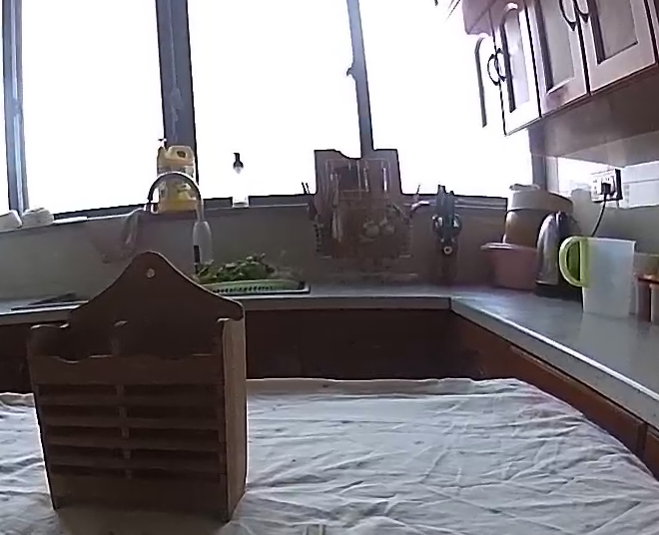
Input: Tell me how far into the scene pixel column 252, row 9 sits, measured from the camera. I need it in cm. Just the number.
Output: 221.4
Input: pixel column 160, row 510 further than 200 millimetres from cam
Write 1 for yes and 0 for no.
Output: 1
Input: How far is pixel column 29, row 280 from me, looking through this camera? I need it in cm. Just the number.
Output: 199.9
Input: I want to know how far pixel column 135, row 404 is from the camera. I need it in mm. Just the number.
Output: 393
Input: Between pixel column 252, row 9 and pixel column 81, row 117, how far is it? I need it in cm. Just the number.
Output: 77.0
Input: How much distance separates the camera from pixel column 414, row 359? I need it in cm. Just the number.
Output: 148.6
